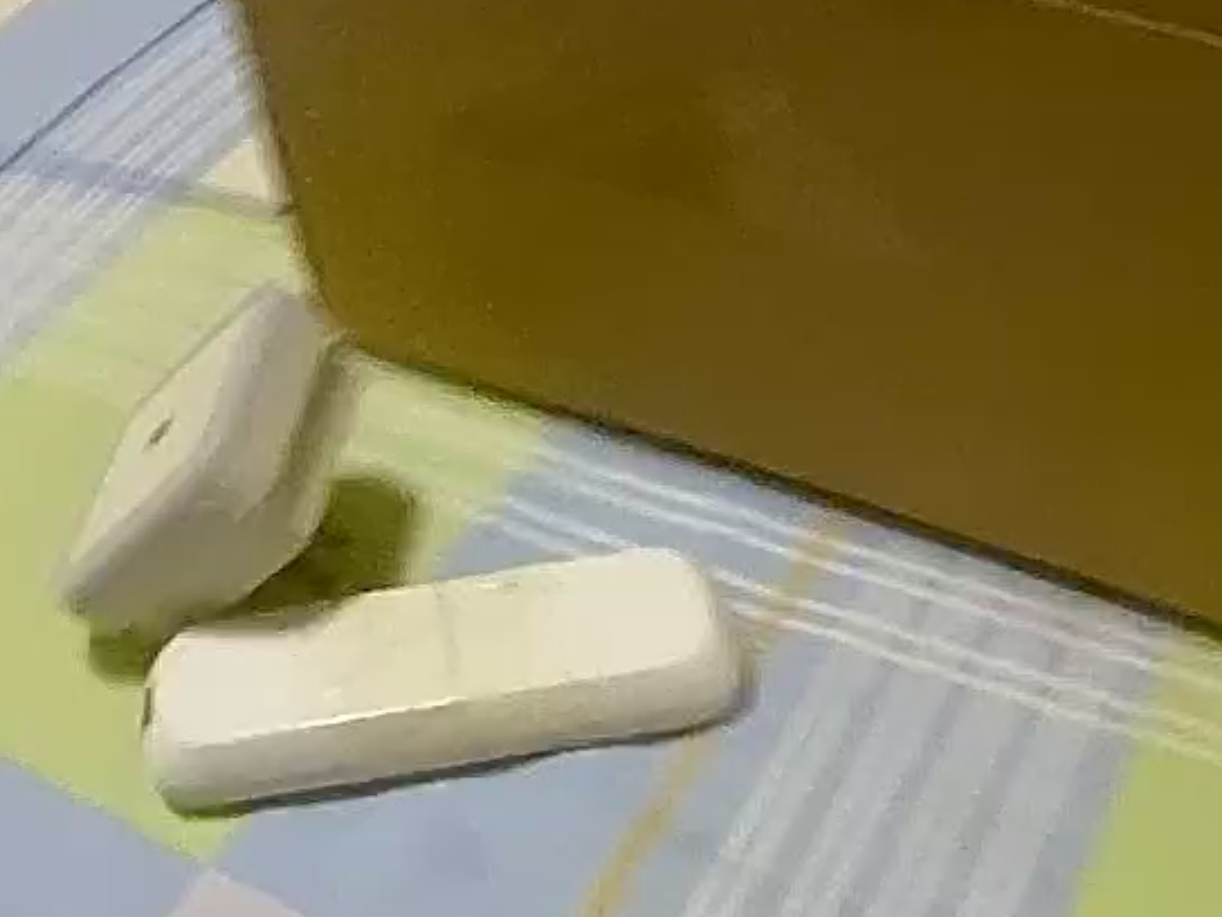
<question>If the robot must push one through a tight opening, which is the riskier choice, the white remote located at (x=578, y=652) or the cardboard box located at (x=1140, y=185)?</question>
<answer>the cardboard box</answer>
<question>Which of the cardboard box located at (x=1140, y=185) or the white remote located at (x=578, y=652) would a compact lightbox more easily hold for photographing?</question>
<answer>the white remote</answer>
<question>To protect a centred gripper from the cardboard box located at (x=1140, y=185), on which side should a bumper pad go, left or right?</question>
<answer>right</answer>
